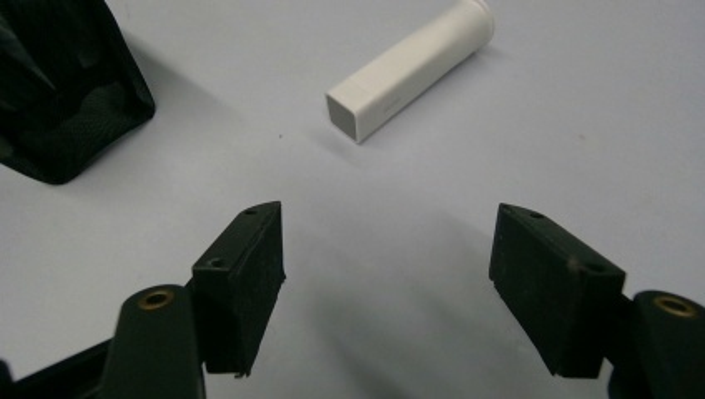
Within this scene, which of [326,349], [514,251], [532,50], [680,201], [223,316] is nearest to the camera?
[223,316]

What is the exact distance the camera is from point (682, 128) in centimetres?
15.7

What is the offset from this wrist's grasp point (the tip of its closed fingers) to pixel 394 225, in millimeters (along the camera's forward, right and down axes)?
(26, 8, 3)

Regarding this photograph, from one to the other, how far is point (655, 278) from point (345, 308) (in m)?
0.108

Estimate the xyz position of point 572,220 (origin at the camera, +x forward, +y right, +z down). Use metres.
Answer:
(0.136, 0.084, 0.008)

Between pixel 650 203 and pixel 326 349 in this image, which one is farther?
pixel 650 203

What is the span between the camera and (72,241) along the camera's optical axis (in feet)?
0.456

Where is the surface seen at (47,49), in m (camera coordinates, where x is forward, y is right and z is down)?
(0.127, -0.107, -0.053)

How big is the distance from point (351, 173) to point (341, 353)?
0.229 ft

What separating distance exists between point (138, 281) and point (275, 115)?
0.089 m

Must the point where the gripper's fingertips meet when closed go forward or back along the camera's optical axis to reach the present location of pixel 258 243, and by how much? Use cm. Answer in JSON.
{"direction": "back", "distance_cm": 3.5}

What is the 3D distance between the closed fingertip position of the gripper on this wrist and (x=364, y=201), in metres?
0.032

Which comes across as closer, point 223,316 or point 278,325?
point 223,316

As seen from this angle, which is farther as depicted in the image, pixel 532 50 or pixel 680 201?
pixel 532 50

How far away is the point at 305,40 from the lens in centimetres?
19.7

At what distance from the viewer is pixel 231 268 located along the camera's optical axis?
0.066m

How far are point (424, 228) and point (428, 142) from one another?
0.042 m

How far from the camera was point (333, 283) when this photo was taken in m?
0.127

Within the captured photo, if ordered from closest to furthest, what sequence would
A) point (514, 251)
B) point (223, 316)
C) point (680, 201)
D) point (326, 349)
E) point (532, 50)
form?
point (223, 316) → point (514, 251) → point (326, 349) → point (680, 201) → point (532, 50)

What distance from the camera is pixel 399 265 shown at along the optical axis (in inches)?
5.11

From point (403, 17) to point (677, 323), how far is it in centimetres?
19.3

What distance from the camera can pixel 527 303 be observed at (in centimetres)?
8.1

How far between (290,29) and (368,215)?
0.126m

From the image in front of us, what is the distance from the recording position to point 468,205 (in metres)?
0.141

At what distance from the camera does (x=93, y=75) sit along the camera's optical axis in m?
0.142

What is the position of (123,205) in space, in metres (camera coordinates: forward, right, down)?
(0.147, -0.093, 0.003)

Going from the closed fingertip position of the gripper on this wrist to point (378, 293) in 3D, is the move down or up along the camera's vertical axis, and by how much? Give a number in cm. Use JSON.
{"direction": "down", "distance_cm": 2.6}
